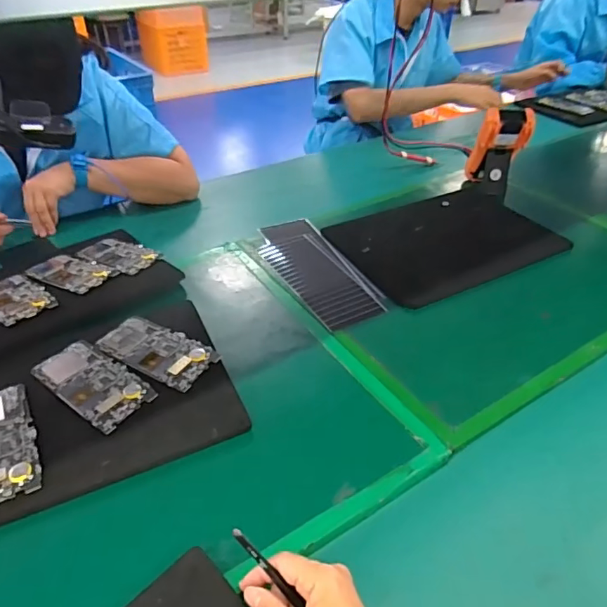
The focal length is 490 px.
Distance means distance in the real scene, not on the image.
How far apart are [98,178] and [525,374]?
0.787 metres

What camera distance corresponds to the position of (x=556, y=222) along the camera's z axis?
1156 millimetres

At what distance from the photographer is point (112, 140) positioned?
3.024 ft

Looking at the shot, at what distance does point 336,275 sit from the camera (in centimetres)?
76.2

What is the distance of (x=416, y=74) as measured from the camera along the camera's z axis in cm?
150.7

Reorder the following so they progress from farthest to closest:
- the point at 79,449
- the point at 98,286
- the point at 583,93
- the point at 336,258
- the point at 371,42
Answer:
1. the point at 583,93
2. the point at 371,42
3. the point at 336,258
4. the point at 98,286
5. the point at 79,449

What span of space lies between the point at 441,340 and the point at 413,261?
6.91 inches

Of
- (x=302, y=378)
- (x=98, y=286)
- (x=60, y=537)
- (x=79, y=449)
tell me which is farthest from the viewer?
(x=98, y=286)

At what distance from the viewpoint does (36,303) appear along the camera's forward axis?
675 millimetres

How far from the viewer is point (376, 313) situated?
69.8 cm

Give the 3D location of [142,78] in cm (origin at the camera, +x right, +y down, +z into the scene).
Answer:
(-51.8, -72.6, 158.6)

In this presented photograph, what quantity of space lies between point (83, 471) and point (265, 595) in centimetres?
22.1

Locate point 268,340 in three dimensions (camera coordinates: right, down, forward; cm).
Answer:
(-4.6, 4.8, 64.5)

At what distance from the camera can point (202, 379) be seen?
58.0 centimetres

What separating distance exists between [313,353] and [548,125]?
3.808ft

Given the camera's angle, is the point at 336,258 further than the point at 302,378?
Yes

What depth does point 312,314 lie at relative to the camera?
0.687 meters

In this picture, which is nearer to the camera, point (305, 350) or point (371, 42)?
point (305, 350)

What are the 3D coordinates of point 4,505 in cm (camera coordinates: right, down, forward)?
(-27.8, 18.8, 45.7)

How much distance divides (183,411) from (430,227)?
1.764ft

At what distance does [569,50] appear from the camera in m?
1.637

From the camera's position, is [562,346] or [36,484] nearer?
[36,484]

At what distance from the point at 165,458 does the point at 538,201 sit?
1.085 m
